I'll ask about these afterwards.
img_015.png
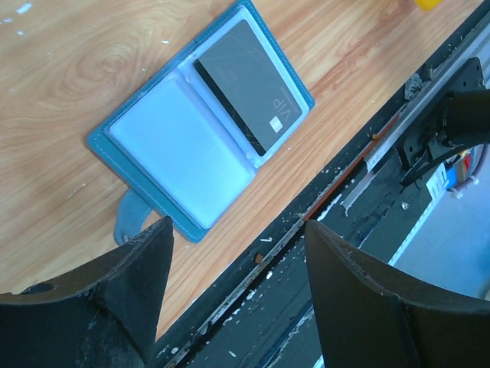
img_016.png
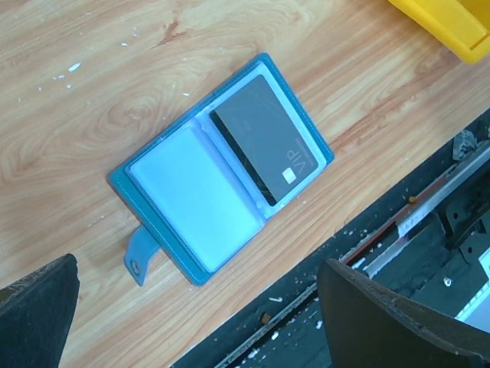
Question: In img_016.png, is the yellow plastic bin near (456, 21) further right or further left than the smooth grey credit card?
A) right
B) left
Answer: A) right

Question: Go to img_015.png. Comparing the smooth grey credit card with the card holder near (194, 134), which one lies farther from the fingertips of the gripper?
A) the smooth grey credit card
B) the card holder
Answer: A) the smooth grey credit card

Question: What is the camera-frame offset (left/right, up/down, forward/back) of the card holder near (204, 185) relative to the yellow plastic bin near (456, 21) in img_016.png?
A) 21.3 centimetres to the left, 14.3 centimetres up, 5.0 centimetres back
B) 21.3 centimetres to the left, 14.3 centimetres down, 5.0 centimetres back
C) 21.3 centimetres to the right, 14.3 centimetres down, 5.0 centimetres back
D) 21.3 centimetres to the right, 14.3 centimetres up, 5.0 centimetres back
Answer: B) 21.3 centimetres to the left, 14.3 centimetres down, 5.0 centimetres back

